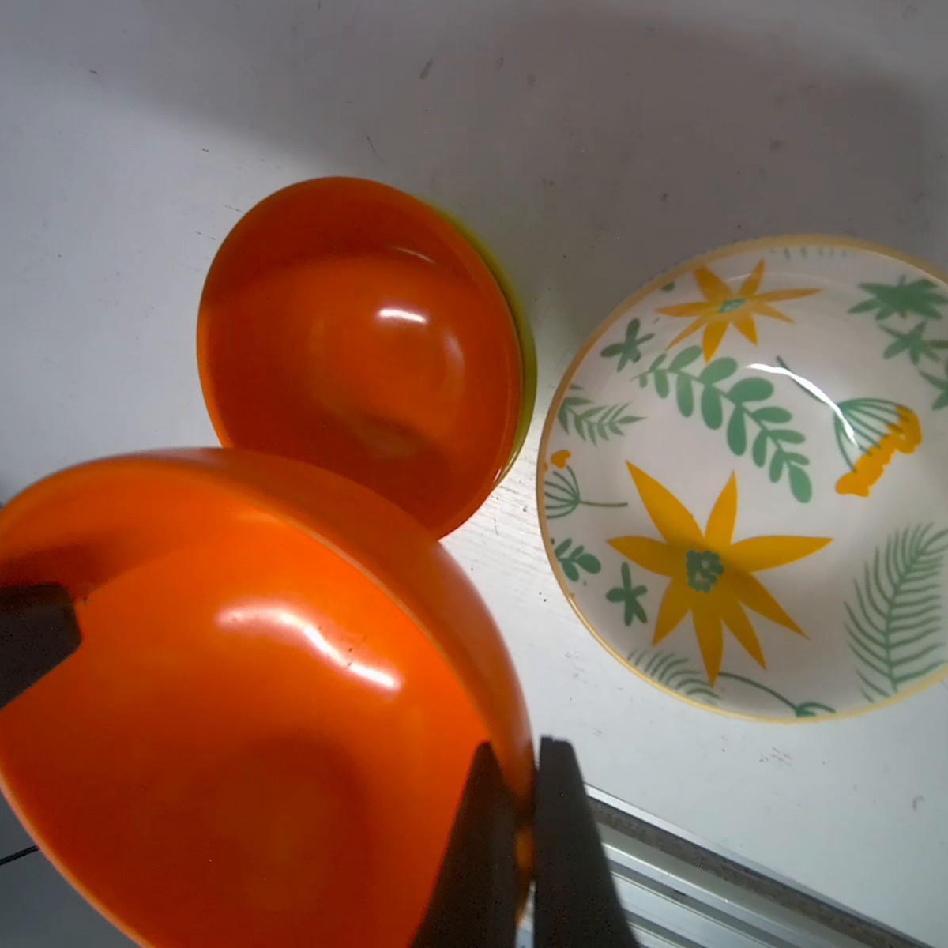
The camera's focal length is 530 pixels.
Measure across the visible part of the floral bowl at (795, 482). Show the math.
Actual span ≈ 12.2 cm
Edge pixels: (797, 236), (797, 718)
Span in the image = 718 - 236 = 482 px
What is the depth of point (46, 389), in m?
0.301
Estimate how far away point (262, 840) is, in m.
0.117
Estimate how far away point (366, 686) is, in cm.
12.3
